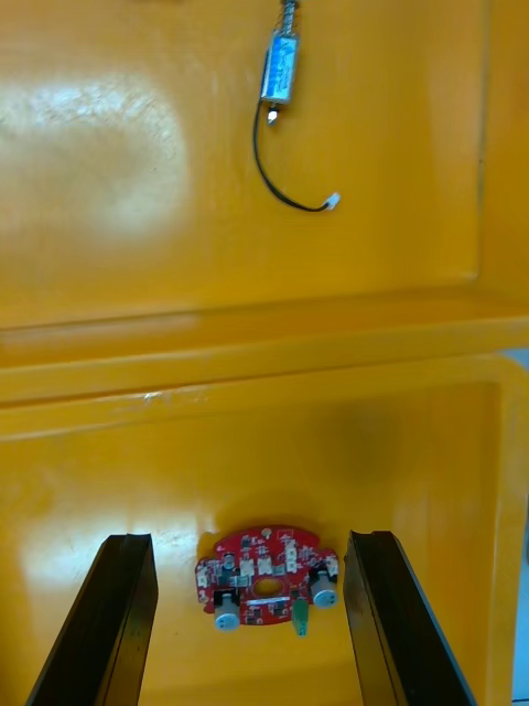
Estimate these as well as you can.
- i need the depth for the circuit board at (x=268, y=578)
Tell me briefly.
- It's 279 millimetres away.
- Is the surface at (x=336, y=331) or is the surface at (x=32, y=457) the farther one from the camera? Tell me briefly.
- The surface at (x=32, y=457) is further.
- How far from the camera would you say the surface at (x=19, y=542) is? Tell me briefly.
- The surface at (x=19, y=542) sits about 266 millimetres away.
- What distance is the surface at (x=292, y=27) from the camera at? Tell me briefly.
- I'd estimate 203 millimetres.
